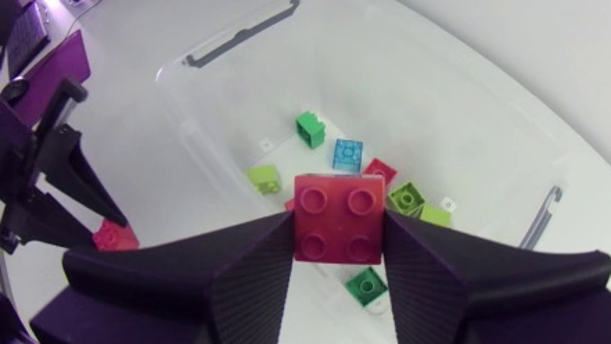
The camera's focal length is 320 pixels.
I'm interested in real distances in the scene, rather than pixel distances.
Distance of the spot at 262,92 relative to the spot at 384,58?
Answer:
0.129 m
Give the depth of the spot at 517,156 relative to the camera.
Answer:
0.202 m
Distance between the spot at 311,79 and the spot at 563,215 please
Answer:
0.374 m
